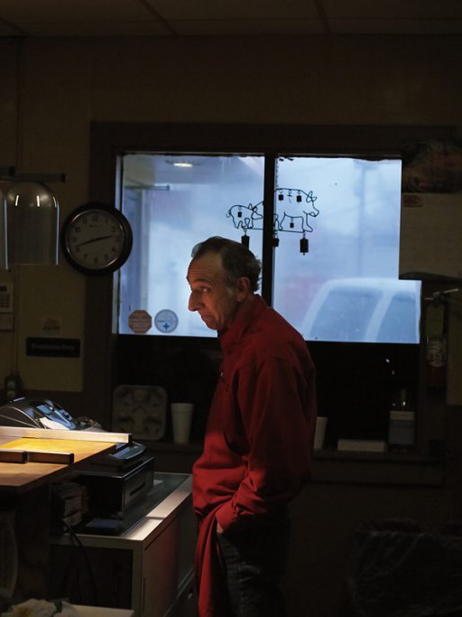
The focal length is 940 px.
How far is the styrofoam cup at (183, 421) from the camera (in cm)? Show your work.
Endpoints: (181, 402), (181, 444)
True size ≈ 19.8 cm
Size in pixels = 444 − 402 = 42 px
Depth = focal length × true size ÷ size in pixels = 940 × 19.8 ÷ 42 = 443.1 cm
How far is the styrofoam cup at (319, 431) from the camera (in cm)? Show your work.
Endpoints: (322, 416), (318, 450)
True size ≈ 15.7 cm
Size in pixels = √((322 − 318)² + (450 − 416)²) = 34 px
Depth = focal length × true size ÷ size in pixels = 940 × 15.7 ÷ 34 = 434.1 cm
